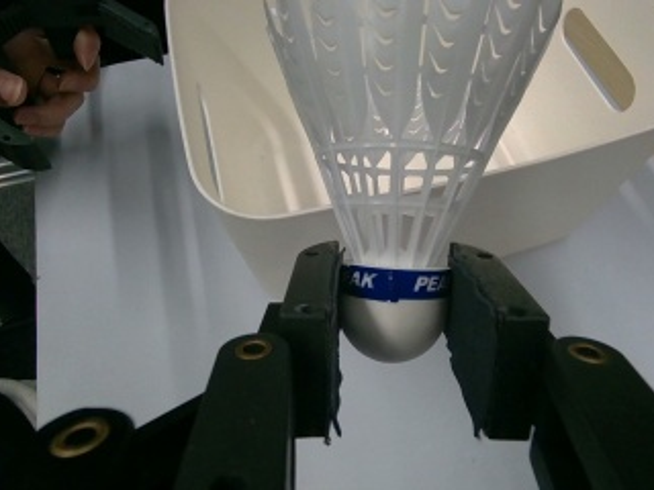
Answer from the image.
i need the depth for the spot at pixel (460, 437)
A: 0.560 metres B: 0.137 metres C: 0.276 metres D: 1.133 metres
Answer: C
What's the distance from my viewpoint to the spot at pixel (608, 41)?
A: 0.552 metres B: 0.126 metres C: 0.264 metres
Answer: C
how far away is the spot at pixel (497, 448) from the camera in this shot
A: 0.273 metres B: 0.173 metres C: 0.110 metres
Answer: A
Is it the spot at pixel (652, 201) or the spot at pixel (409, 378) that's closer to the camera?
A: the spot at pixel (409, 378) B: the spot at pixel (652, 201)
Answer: A
